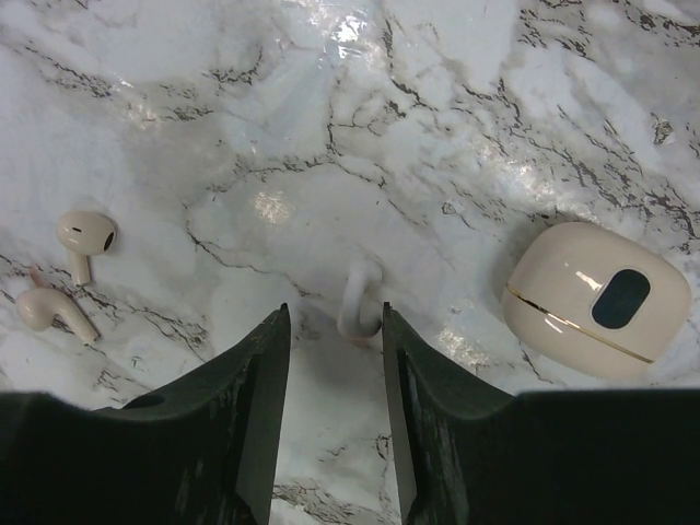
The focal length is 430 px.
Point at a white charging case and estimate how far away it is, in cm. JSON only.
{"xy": [592, 300], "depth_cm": 12.8}
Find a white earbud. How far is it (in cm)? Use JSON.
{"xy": [85, 232], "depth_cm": 14.9}
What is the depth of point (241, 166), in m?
0.149
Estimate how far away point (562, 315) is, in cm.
13.1
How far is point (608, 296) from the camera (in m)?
0.127
